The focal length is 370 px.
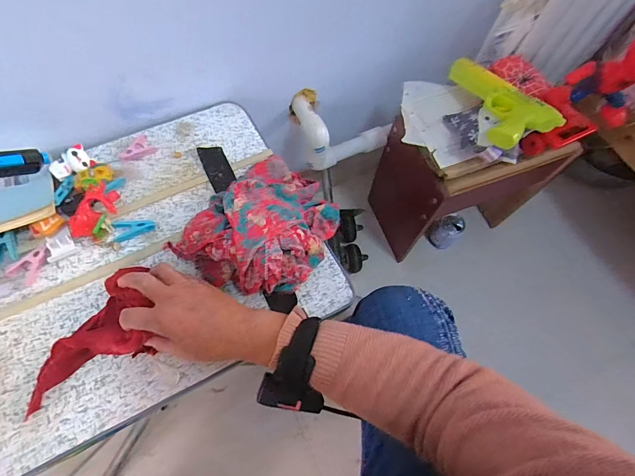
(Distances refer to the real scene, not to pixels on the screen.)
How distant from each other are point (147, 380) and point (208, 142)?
1.149ft

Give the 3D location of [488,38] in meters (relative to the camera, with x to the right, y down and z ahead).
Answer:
(0.336, -0.395, 0.741)

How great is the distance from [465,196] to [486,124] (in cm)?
34.9

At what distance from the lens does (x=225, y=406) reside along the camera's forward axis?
81.0cm

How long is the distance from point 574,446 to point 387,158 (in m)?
0.688

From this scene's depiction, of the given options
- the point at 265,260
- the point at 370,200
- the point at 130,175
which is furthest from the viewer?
the point at 370,200

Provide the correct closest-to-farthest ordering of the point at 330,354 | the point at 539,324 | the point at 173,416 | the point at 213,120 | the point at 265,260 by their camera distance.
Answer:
the point at 330,354 < the point at 265,260 < the point at 213,120 < the point at 173,416 < the point at 539,324

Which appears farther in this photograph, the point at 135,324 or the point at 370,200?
the point at 370,200

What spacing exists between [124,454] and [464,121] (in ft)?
2.935

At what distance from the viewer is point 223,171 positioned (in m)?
0.550

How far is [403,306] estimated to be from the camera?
42.7 cm

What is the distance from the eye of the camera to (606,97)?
0.605 metres

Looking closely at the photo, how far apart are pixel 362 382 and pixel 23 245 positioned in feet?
1.483

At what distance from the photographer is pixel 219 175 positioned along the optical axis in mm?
536

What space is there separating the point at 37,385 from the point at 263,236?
0.296 meters

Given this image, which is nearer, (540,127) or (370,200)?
(540,127)

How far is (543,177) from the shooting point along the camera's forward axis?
75.6cm

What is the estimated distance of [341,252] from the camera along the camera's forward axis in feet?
2.902

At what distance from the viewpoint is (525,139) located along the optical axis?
25.05 inches

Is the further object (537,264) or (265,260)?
(537,264)

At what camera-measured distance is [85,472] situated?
29.65 inches

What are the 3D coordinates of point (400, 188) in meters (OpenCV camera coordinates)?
(0.186, -0.114, 0.845)

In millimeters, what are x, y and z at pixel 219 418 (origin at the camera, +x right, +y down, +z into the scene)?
(-217, 397, 800)
